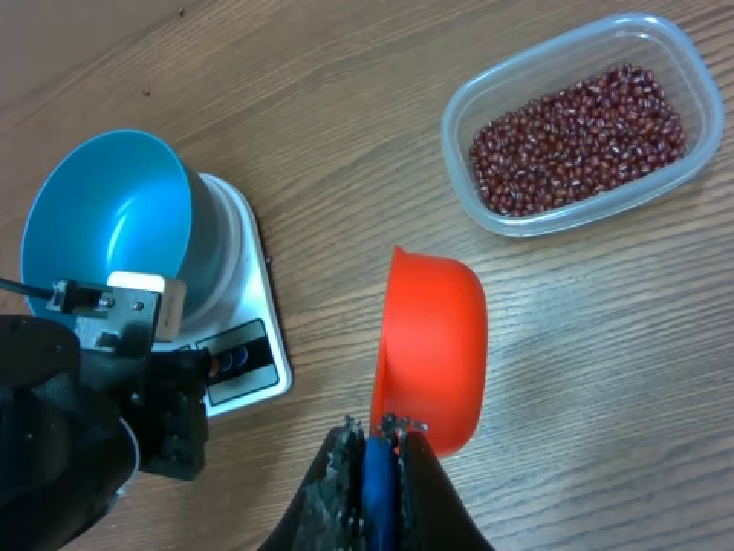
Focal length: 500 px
sensor-to-point at 704,346 distance - 12.2 inches
the point at 373,26 distance from viewpoint - 18.0 inches
the point at 370,282 depth from viewpoint - 16.0 inches
true distance the point at 373,26 to the point at 607,502 - 16.9 inches
